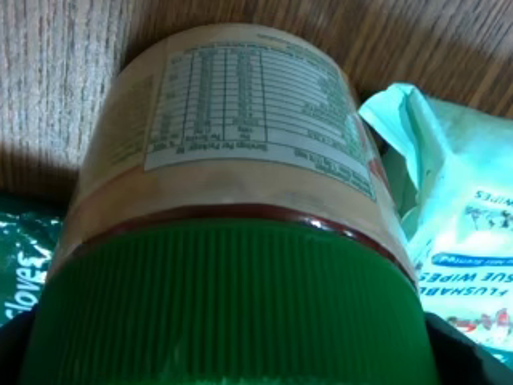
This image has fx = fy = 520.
<question>Forward distance along the gripper's pointing direction, fingertips to the jar at pixel [226, 133] in millimeters? No need to be exact.</question>
<answer>About 7 millimetres, forward only.</answer>
<question>Estimate the sideways and vertical offset of the jar at pixel [226, 133] from the gripper's line of sight. In millimeters, please. No need to be exact.</question>
<answer>0 millimetres to the left and 37 millimetres up, then it's aligned.</answer>
<question>Can you tell me how I should move the hand, sideways, vertically and forward or back, to get to the green lid at pixel [234, 324] in millimeters? No need to be exact.</question>
<answer>Travel 1 millimetre to the right, 26 millimetres up and 25 millimetres back.</answer>
